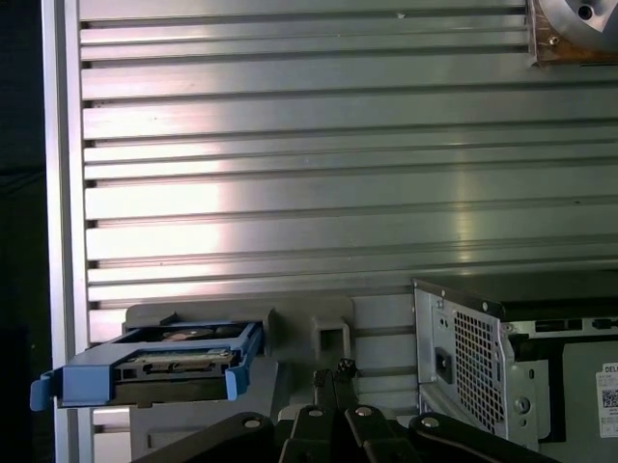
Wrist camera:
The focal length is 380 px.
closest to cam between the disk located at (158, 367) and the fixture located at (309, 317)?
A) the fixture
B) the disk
B
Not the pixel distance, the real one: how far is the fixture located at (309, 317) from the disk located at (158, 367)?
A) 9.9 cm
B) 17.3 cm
B
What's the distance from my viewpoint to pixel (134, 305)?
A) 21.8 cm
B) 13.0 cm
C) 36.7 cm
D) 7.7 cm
C
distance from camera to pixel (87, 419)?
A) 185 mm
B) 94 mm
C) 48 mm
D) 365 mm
D
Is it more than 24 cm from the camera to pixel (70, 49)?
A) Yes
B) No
A
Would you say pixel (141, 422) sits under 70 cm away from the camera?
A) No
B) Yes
B
